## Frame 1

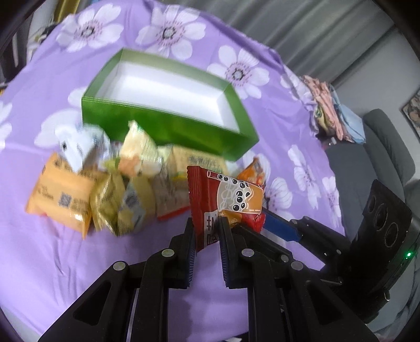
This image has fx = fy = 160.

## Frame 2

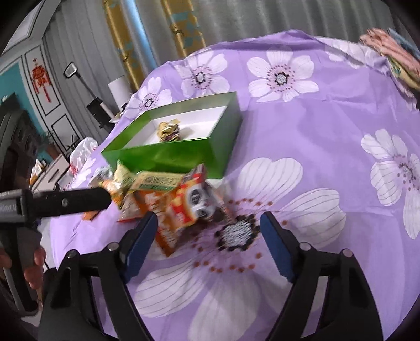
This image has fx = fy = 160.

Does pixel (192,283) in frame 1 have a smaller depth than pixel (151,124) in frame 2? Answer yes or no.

Yes

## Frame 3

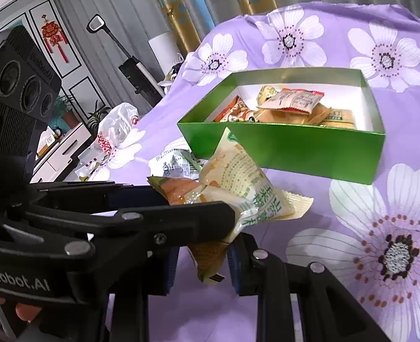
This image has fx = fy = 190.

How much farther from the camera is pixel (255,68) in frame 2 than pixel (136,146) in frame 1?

276 mm

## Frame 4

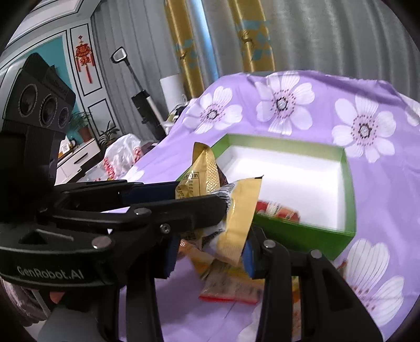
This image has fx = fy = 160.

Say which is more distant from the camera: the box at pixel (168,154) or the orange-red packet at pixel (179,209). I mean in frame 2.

The box

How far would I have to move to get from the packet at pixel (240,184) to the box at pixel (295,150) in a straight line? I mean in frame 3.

About 127 mm

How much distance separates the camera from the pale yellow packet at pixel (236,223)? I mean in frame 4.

About 84 mm

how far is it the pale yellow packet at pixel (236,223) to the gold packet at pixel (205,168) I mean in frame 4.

About 44 mm

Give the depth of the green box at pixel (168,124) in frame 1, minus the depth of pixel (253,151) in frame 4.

-168 mm

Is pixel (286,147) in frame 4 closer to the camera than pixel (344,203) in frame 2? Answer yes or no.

No

